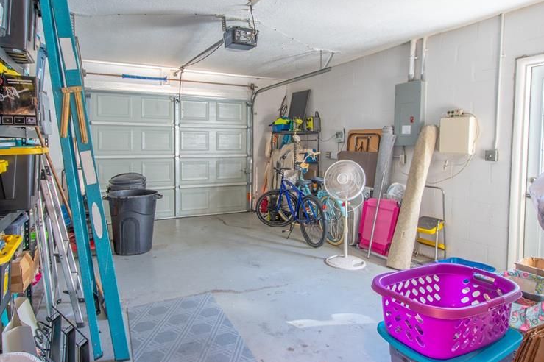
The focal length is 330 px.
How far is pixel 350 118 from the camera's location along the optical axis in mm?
4974

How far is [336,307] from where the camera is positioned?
2727 millimetres

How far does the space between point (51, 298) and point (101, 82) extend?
386cm

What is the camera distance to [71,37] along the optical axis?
167 centimetres

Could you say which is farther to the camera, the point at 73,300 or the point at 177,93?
the point at 177,93

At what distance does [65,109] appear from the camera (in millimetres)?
1699

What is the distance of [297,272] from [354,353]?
132 centimetres

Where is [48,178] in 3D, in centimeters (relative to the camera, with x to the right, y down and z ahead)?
(-147, -2, 205)

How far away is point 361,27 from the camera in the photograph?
3.47 meters

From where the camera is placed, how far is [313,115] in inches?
223

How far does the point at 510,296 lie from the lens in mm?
1342

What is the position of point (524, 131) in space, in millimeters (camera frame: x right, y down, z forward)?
(2229, -452, 3093)

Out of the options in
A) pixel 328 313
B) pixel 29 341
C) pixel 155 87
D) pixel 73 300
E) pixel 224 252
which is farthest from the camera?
pixel 155 87

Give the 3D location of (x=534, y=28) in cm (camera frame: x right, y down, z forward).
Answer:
(223, -132, 294)

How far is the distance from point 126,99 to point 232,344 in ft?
14.2

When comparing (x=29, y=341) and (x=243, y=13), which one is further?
(x=243, y=13)

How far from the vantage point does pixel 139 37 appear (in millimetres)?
3680

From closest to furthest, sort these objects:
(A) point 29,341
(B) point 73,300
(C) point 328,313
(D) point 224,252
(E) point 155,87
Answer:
(A) point 29,341, (B) point 73,300, (C) point 328,313, (D) point 224,252, (E) point 155,87

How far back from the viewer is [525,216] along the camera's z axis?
3181 millimetres

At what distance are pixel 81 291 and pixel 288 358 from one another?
1747 mm

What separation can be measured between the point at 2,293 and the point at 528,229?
154 inches

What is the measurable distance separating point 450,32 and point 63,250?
13.5 ft

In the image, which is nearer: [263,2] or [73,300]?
[73,300]
